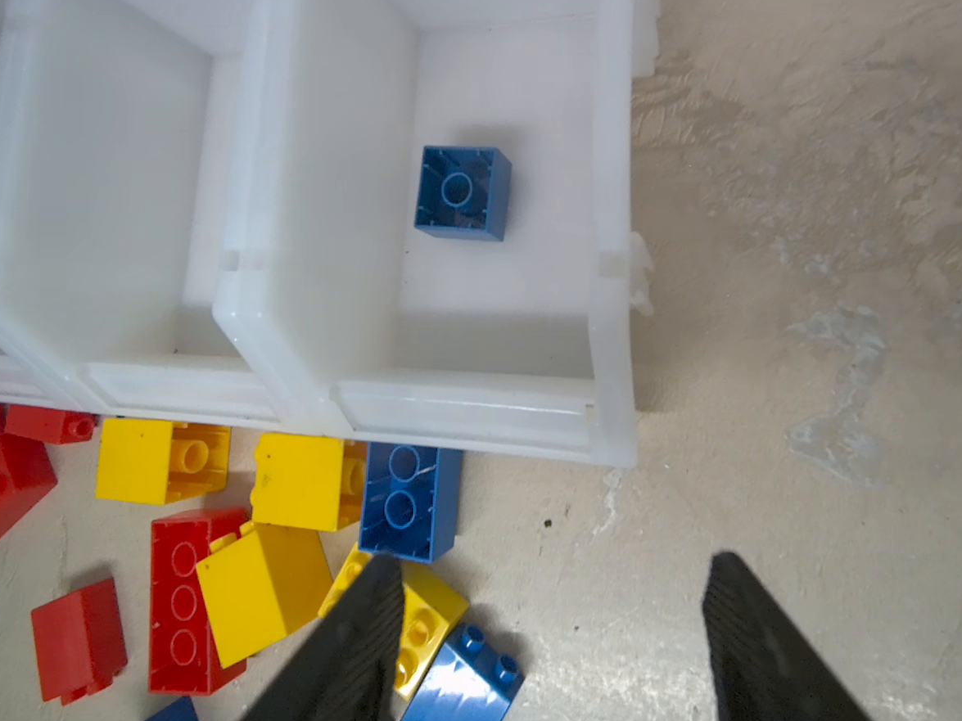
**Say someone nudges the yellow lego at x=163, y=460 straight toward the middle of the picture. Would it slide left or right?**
Right

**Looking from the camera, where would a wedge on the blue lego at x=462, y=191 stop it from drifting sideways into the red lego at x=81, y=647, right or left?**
Left

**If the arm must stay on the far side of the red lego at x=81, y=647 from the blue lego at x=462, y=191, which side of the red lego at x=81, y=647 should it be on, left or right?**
Left

